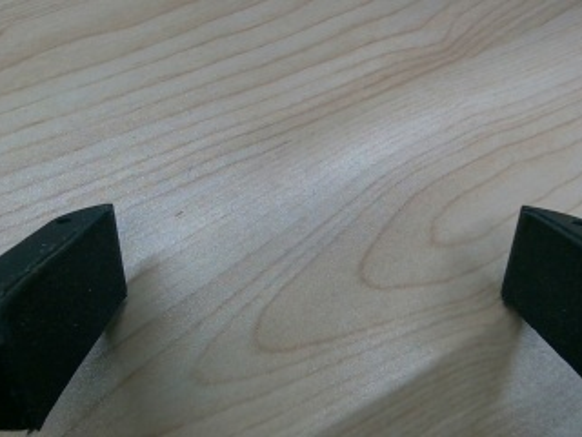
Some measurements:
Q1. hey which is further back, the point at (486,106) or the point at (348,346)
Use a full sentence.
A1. Between the point at (486,106) and the point at (348,346), the more distant from the lens is the point at (486,106).

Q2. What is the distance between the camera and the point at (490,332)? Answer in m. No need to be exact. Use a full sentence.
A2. The distance between the camera and the point at (490,332) comes out to 0.09 m.

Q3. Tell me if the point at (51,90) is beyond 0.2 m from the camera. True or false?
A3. false

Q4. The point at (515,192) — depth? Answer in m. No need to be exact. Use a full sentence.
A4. The point at (515,192) is at a depth of 0.11 m.

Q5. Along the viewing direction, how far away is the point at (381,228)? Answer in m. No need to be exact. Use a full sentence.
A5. From the lens, the point at (381,228) is about 0.10 m away.

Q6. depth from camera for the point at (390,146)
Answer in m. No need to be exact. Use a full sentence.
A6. The point at (390,146) lies at roughly 0.11 m from the camera.

